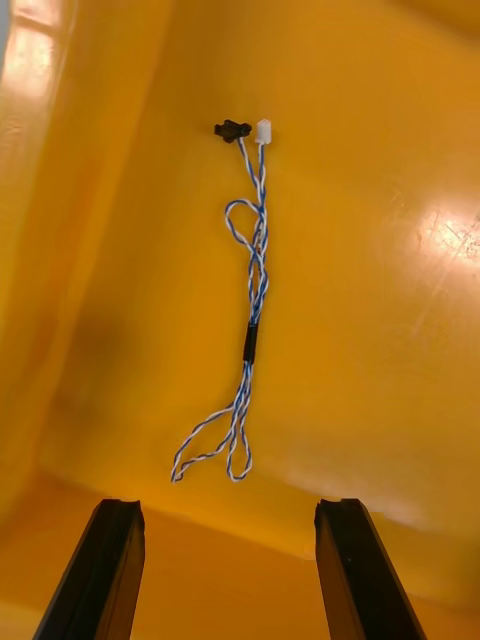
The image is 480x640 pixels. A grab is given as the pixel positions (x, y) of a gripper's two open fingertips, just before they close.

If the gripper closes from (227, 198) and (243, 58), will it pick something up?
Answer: Yes

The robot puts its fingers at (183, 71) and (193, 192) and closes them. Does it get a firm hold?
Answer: No

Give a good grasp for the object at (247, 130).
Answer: [[242, 90], [246, 174]]

